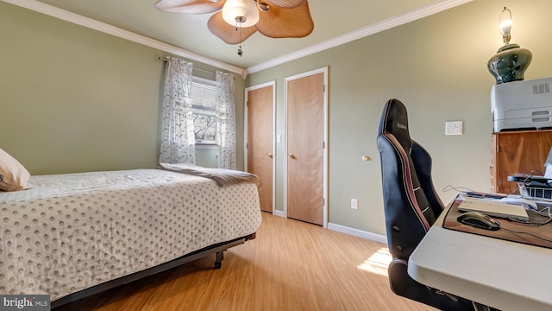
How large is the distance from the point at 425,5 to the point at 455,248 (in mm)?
2579

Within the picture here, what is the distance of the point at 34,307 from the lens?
1137 millimetres

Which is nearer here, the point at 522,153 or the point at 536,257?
the point at 536,257

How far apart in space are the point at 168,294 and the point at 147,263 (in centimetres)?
31

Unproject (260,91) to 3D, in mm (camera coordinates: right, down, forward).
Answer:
(-267, -1077, 3869)

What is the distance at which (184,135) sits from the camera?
3.17 m

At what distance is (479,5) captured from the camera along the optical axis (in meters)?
2.03

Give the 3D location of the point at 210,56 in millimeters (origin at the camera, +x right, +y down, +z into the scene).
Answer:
(-1001, -1498, 3502)

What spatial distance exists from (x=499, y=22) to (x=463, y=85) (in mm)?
543

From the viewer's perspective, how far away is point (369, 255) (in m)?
2.26

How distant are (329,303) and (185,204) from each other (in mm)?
1221

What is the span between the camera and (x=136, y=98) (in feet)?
9.49

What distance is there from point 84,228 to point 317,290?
1546 mm

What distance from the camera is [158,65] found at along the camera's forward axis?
3.06 metres

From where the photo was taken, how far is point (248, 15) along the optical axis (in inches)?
60.6

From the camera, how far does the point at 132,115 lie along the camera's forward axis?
9.41ft

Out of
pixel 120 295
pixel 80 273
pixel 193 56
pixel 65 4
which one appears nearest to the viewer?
pixel 80 273

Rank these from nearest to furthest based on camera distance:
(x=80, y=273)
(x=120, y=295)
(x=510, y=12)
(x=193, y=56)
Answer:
(x=80, y=273) → (x=120, y=295) → (x=510, y=12) → (x=193, y=56)

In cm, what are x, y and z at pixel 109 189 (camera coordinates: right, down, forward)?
(-106, 22, 147)

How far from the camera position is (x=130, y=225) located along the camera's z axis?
1.45m

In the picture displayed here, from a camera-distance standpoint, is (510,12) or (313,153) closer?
(510,12)

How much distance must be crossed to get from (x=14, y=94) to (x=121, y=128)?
0.89 m

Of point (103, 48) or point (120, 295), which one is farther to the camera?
point (103, 48)
